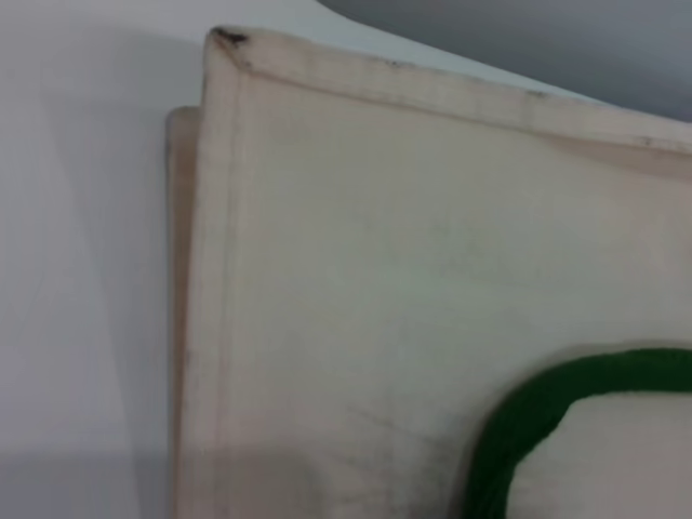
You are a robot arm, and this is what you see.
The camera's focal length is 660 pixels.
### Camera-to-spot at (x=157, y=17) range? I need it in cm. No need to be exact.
31 cm

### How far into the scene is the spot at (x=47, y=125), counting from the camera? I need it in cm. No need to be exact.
26 cm

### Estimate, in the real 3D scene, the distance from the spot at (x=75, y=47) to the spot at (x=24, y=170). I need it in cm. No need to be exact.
6 cm

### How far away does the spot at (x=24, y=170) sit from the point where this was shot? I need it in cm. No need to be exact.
25 cm

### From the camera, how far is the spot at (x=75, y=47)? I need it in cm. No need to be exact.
28 cm

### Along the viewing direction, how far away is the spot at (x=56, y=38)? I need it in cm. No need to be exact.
28 cm

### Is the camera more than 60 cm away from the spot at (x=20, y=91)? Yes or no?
no

